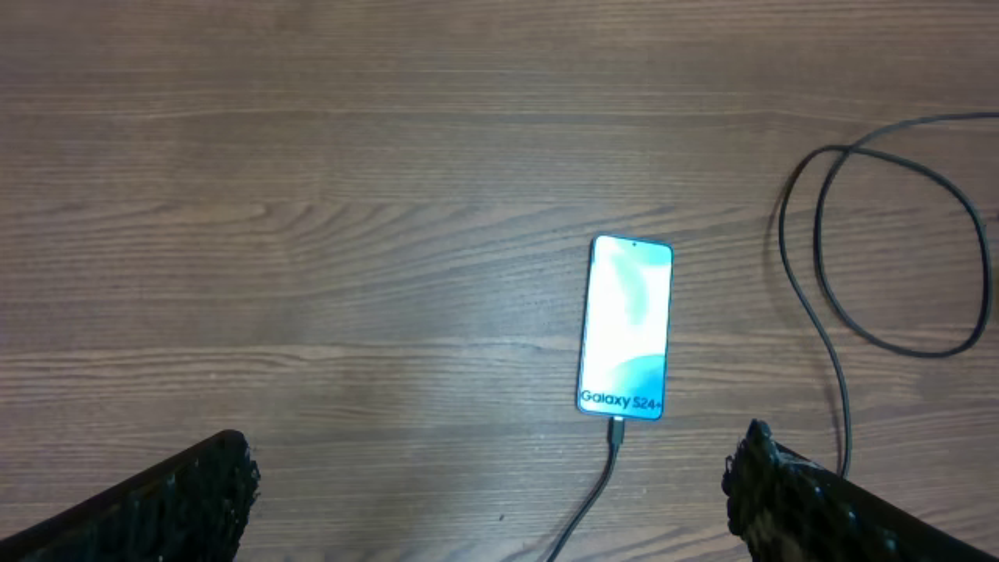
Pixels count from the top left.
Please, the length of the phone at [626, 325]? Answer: 6.1 inches
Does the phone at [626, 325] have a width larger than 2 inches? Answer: yep
